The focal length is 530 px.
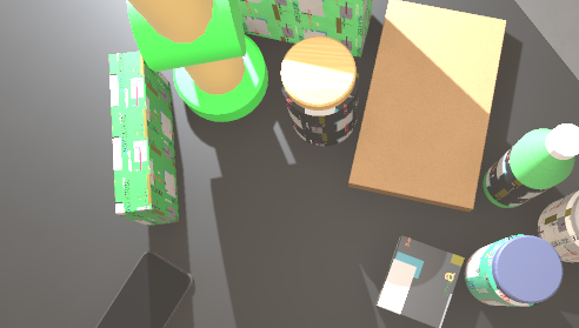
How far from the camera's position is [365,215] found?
63.9 cm

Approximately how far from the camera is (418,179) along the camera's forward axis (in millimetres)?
621

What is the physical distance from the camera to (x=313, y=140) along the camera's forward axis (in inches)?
25.39

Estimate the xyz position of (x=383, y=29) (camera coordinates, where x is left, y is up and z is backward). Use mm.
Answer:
(-119, 168, -674)

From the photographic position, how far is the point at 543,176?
48.9cm

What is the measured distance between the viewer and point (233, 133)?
0.685 meters

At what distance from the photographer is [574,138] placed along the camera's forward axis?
1.475 ft

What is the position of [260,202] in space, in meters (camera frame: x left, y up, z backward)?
(0.034, -0.048, -0.658)

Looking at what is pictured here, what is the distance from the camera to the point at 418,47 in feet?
2.174

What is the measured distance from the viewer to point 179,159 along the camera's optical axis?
0.684m

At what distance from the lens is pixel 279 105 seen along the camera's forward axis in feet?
2.257
